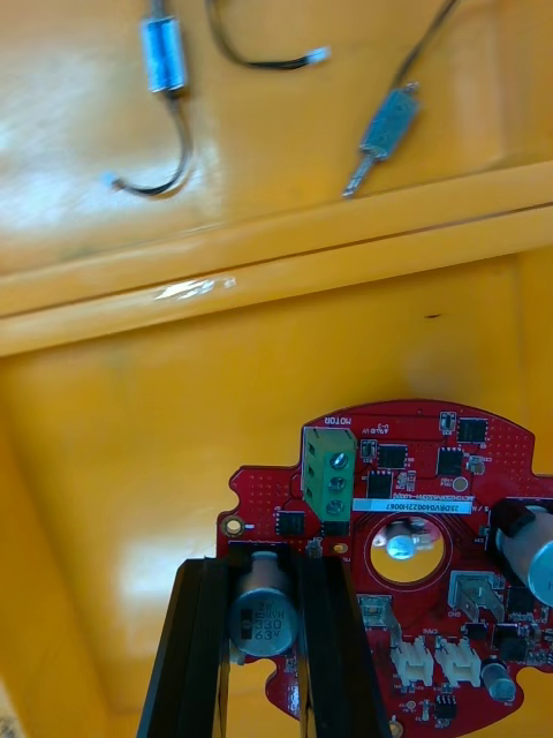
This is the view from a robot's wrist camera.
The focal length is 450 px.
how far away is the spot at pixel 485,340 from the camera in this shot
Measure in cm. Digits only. 25.2
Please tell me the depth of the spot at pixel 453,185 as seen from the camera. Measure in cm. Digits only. 17.0
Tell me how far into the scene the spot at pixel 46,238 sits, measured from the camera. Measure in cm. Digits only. 23.9
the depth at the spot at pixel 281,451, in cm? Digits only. 26.9
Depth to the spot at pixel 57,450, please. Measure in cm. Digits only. 27.1
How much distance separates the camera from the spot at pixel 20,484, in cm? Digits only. 27.3
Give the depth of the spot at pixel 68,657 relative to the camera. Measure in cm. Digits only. 29.0
